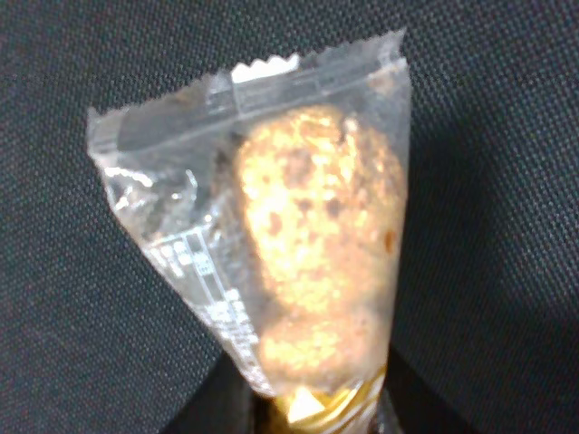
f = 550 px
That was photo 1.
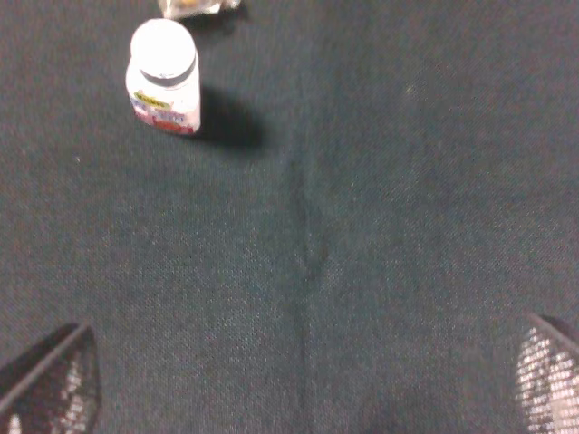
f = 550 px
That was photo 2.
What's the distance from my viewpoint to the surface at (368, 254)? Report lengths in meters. 0.366
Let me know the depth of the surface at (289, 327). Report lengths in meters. 0.349
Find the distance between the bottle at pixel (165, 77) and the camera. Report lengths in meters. 0.274
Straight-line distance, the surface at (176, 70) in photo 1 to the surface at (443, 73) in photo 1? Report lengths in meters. 0.076
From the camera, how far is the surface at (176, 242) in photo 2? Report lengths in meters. 0.345
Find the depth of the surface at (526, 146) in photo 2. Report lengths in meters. 0.399
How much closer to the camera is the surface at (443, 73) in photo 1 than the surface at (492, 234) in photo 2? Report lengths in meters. 0.230
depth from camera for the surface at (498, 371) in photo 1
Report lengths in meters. 0.181
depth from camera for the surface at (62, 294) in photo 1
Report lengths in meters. 0.187
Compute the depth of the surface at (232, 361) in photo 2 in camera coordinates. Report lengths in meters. 0.340
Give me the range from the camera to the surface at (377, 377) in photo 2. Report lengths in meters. 0.355
